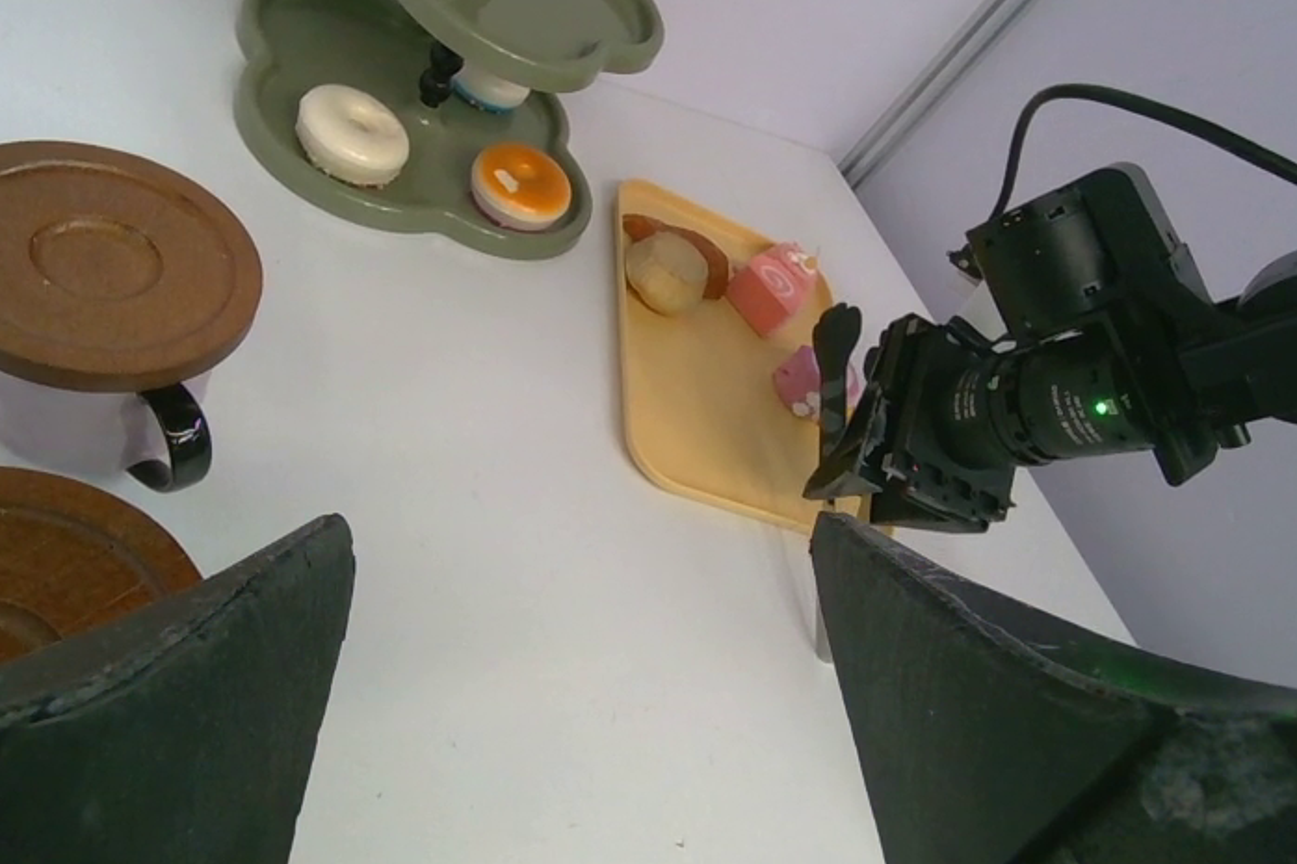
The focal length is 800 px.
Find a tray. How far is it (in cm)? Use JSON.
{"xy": [322, 36], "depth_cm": 56.0}
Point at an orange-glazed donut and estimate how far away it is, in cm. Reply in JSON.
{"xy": [519, 179], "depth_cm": 54.2}
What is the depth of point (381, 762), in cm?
32.5
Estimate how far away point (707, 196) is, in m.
0.734
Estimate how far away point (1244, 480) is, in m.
0.654
